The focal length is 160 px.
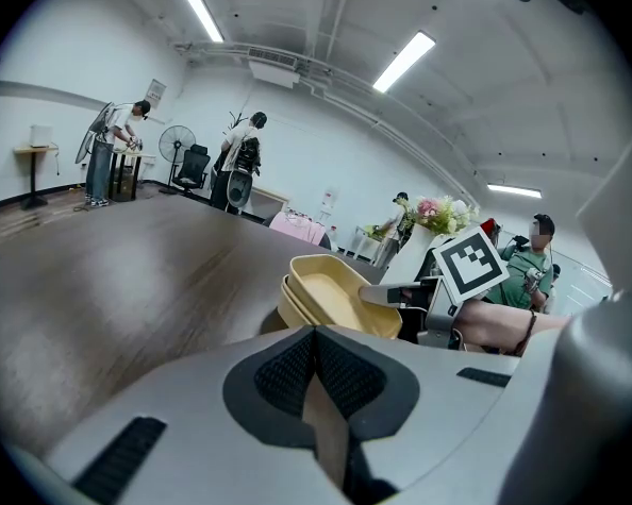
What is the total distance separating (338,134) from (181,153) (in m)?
3.158

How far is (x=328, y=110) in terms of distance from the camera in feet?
8.221

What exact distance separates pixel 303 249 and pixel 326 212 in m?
2.728

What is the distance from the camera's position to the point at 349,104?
6.897 ft

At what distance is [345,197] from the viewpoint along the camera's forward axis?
3133mm

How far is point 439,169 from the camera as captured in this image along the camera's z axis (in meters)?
2.699

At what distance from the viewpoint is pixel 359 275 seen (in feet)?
0.869

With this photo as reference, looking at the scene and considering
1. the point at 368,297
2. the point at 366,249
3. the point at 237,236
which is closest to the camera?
the point at 368,297

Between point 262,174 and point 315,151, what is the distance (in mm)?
1131

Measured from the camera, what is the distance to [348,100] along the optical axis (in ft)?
7.630

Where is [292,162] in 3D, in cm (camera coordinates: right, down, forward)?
(-45.4, -174.3, 281.0)

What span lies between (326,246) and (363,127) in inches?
126.54

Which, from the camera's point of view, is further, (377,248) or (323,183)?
(377,248)

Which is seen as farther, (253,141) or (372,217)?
(372,217)

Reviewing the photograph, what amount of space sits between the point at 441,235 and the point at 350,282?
0.328 meters

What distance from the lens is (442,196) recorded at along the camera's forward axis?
3367mm

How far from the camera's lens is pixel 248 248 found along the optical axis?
387 millimetres

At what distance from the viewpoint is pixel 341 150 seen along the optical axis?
2.817 metres

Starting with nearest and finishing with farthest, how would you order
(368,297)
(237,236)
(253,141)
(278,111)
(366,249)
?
(368,297) < (237,236) < (253,141) < (278,111) < (366,249)

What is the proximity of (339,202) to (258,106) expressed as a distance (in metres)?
2.552

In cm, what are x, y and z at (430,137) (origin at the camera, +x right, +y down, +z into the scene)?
(258.0, -253.9, 267.3)

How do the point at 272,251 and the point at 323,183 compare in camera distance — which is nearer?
the point at 272,251

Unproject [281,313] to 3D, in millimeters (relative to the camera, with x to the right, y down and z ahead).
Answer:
(-49, 87, 218)
